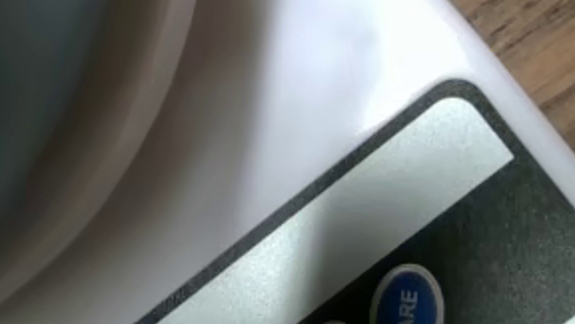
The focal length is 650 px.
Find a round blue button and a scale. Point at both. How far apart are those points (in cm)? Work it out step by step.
Round blue button: pixel (408, 307), depth ≈ 9.8 cm
Scale: pixel (354, 159), depth ≈ 9.9 cm
Difference in the image plane ≈ 2.4 cm
Depth difference = 9.9 - 9.8 = 0.1 cm
Total distance = sqrt(difference in the image plane^2 + depth difference^2) = sqrt(2.4^2 + 0.1^2) = 2.4 cm
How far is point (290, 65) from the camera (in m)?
0.100
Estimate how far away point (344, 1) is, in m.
0.100
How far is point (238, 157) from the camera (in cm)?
10.1
